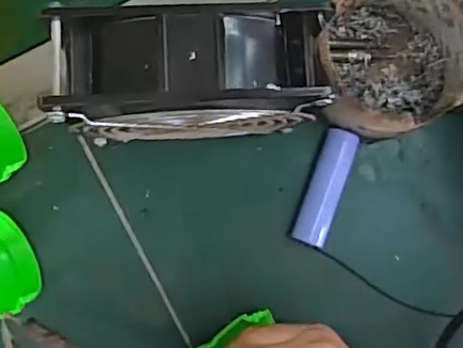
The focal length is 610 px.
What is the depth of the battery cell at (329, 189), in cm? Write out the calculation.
Edge pixels: (346, 130), (304, 245)
Real span: about 6.9 cm
Span in pixels = sqrt((346 - 304)^2 + (245 - 130)^2) = 122 px
Depth = focal length * real span / span in pixels = 610 * 6.9 / 122 = 34.5 cm
